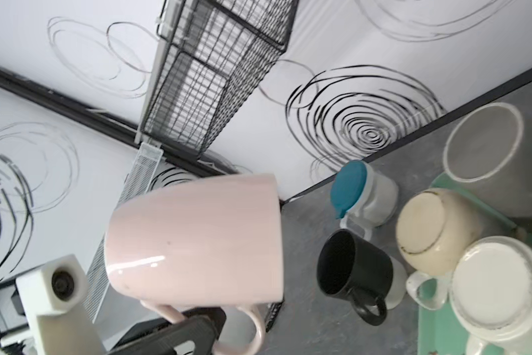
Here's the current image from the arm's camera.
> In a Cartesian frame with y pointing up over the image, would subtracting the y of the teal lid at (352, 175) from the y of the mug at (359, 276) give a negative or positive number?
negative
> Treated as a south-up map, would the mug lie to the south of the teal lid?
no
